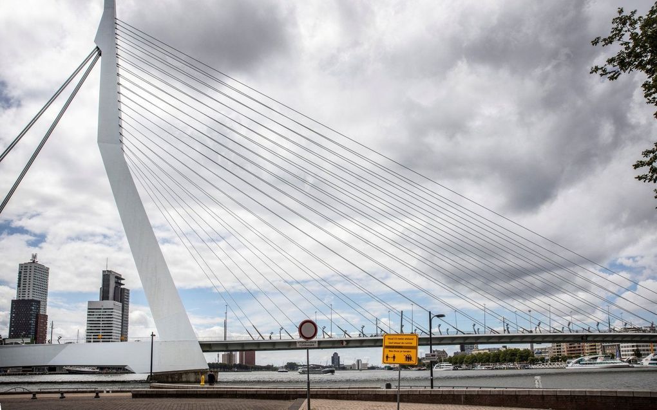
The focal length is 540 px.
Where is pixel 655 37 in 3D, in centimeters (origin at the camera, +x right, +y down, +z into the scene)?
(785, -404, 1309)

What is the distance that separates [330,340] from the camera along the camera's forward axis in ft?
204

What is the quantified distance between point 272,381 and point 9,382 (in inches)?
1095

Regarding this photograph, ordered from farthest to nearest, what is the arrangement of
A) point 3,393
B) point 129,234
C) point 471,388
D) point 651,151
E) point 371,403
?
1. point 129,234
2. point 3,393
3. point 471,388
4. point 371,403
5. point 651,151

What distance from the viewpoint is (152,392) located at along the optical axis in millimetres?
24438

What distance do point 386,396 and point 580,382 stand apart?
3622cm

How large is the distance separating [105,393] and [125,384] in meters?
19.3

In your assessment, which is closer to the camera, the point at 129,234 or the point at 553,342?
the point at 129,234

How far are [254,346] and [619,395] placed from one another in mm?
49658

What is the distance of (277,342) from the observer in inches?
2345

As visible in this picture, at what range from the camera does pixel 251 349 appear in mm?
61656

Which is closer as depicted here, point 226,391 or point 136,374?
point 226,391

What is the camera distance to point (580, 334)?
72.6 metres

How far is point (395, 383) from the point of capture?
1997 inches

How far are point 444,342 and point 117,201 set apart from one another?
44.7 metres

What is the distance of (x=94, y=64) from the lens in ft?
92.6

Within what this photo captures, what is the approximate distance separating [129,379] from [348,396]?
4069 cm

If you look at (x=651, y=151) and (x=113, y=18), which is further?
(x=113, y=18)

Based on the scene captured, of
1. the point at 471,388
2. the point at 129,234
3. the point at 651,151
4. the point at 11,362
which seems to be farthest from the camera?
the point at 11,362

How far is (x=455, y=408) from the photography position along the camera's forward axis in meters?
17.9

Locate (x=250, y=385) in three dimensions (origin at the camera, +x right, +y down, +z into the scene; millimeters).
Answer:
(-6668, 15367, 46438)

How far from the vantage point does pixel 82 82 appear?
83.3 ft

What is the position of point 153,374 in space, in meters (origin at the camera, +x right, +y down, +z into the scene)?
(-13.75, 13.37, 42.84)
